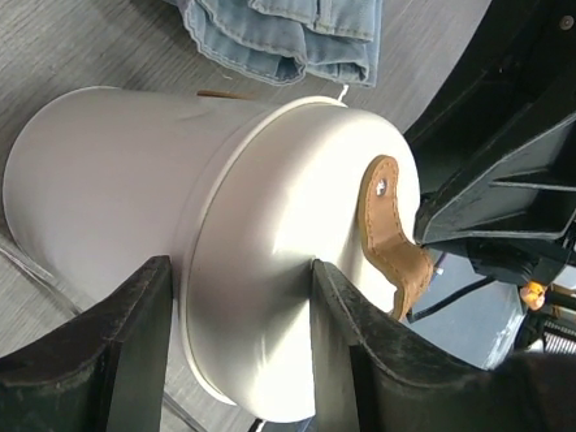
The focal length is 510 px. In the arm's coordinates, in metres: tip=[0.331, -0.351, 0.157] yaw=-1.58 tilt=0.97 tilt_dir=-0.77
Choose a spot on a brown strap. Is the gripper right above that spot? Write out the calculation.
Brown strap: pixel (403, 263)
Spot straight below the gripper: (29, 192)
Offset right in the image ≈ 0.032 m
Offset up in the image ≈ 0.003 m
Image right, in the arm's axes = (cos(yaw), sin(yaw)) = (cos(-1.58), sin(-1.58)) = (-0.009, -1.000)
Image up, in the arm's axes = (-sin(yaw), cos(yaw)) = (1.000, -0.009)
Move = offset right · image right + offset up · image up = 0.032 · (-0.009, -1.000) + 0.003 · (1.000, -0.009) = (0.003, -0.032) m
New position = tip + move = (0.331, -0.351) + (0.003, -0.032) = (0.334, -0.383) m
Distance to move = √(0.003² + (-0.032)²) = 0.032 m
Lined up (within 0.02 m)? 0.032 ≥ 0.02, so no
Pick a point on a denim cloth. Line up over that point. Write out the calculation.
Denim cloth: pixel (285, 18)
Spot straight below the gripper: (29, 192)
Offset right in the image ≈ 0.147 m
Offset up in the image ≈ 0.091 m
Image right, in the arm's axes = (cos(yaw), sin(yaw)) = (cos(-1.58), sin(-1.58)) = (-0.009, -1.000)
Image up, in the arm's axes = (-sin(yaw), cos(yaw)) = (1.000, -0.009)
Move = offset right · image right + offset up · image up = 0.147 · (-0.009, -1.000) + 0.091 · (1.000, -0.009) = (0.090, -0.148) m
New position = tip + move = (0.331, -0.351) + (0.090, -0.148) = (0.421, -0.499) m
Distance to move = √(0.090² + (-0.148)²) = 0.173 m
Lined up already (within 0.02 m)? 0.173 ≥ 0.02, so no
